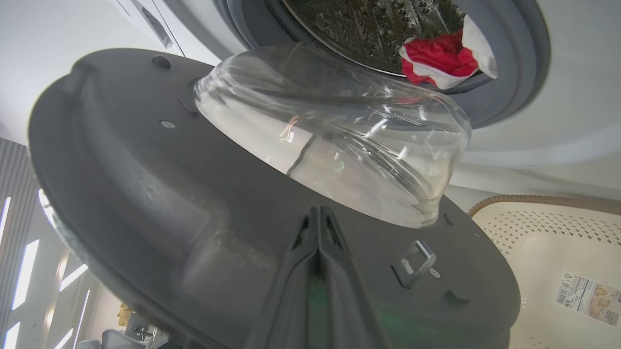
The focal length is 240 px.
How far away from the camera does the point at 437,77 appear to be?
341 millimetres

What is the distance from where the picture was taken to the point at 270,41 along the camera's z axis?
13.33 inches

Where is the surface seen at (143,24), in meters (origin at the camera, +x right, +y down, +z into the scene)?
(-0.259, -0.232, 0.355)

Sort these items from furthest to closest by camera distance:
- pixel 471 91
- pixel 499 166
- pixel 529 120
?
pixel 499 166 > pixel 471 91 > pixel 529 120

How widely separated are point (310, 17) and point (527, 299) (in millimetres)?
621

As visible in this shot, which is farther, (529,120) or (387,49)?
(387,49)

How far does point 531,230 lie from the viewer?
43.8 cm

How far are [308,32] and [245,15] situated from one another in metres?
0.129

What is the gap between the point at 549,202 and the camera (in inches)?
13.29

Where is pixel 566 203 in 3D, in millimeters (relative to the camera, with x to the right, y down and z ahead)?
(355, 40, 315)

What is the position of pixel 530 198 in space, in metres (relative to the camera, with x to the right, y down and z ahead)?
(0.342, 0.038, 0.361)

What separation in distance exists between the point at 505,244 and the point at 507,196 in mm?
134

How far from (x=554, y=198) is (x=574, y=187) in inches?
1.61

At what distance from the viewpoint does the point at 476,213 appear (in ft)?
1.420

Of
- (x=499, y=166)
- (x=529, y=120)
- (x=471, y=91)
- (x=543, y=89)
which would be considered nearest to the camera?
(x=543, y=89)

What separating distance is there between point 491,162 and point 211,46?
45.3cm

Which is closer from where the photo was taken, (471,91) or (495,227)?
(471,91)

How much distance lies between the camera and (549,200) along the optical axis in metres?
0.337

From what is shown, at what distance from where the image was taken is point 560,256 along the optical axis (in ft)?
1.286

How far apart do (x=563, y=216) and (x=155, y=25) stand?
26.98 inches

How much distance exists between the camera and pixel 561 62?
14.9cm

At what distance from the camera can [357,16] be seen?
437 millimetres
